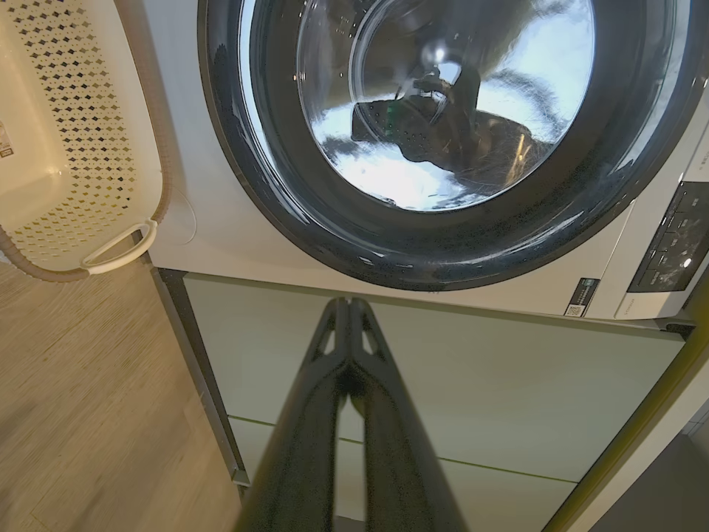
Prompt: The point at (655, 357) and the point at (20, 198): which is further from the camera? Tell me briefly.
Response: The point at (655, 357).

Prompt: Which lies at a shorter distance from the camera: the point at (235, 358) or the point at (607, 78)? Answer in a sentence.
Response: Pretty sure it's the point at (607, 78).

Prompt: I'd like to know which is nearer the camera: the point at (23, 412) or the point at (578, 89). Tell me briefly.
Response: Should be the point at (578, 89).

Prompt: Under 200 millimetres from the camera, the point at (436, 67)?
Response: No

